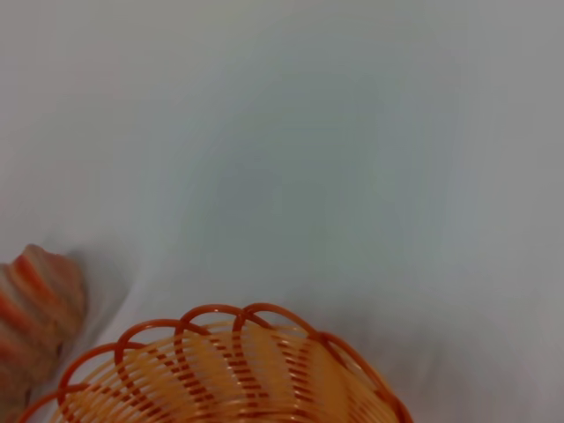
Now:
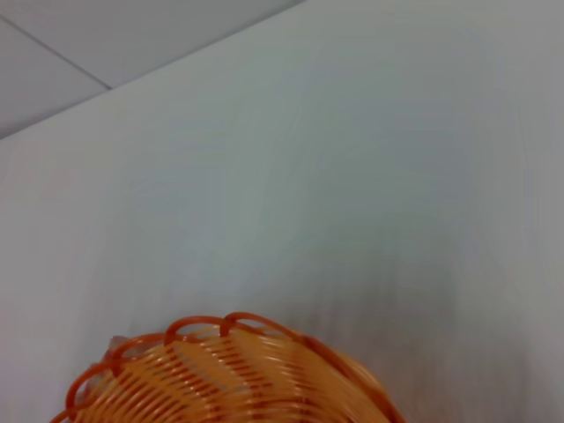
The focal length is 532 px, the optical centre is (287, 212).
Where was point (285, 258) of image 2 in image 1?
[218, 216]
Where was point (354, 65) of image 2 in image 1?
[336, 59]
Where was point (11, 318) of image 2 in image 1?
out of view
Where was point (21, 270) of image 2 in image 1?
out of view
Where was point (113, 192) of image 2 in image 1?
[63, 92]
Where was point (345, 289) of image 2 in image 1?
[264, 261]
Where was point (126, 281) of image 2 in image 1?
[55, 186]
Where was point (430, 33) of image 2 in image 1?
[411, 57]
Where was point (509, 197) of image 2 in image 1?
[427, 229]
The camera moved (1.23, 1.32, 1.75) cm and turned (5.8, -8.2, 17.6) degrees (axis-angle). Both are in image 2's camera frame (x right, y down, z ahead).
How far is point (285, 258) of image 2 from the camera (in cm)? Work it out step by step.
Same point in image 1: (218, 216)
Lens distortion: small
Corrected for the turn = (218, 216) rotated by (-5.8, 8.2, -17.6) degrees = (306, 278)
Parallax in x = 306 - 285 = 21 px
Pixels from centre = 306 - 287 = 19 px
Depth = (focal length * move right - pixels from centre * move ahead) / parallax = (532 * 1.23 - 19 * 1.75) / 21 = (654.36 - 33.25) / 21 = 621.11 / 21 = 29.6 cm
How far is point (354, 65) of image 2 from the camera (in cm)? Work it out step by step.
Same point in image 1: (336, 59)
Lens distortion: small
Corrected for the turn = (336, 59) rotated by (-5.8, 8.2, -17.6) degrees = (370, 94)
Parallax in y = 94 - 65 = 29 px
Pixels from centre = 94 - 212 = -118 px
Depth = (focal length * move down - pixels from centre * move ahead) / parallax = (532 * 1.32 - (-118) * 1.75) / 29 = (702.24 - (-206.5)) / 29 = 908.74 / 29 = 31.3 cm
